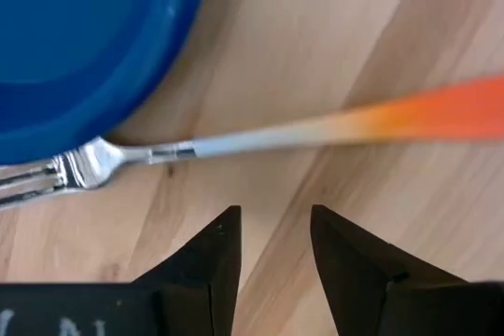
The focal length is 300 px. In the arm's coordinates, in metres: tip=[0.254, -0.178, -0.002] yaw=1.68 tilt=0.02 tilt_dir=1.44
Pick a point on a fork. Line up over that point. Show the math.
Fork: at (487, 108)
Spot straight below the gripper: (274, 214)
Error right in the image ≈ 0.072 m
Error up in the image ≈ 0.040 m
Image right, in the arm's axes = (cos(yaw), sin(yaw)) = (cos(1.68), sin(1.68)) = (-0.109, 0.994)
Image up, in the arm's axes = (-sin(yaw), cos(yaw)) = (-0.994, -0.109)
Move = error right × image right + error up × image up = 0.072 × (-0.109, 0.994) + 0.040 × (-0.994, -0.109) = (-0.048, 0.067) m
Target = tip + move = (0.254, -0.178) + (-0.048, 0.067) = (0.206, -0.111) m
Distance to move = √((-0.048)² + 0.067²) = 0.082 m
Lined up to begin with (within 0.02 m)? 0.082 ≥ 0.02, so no
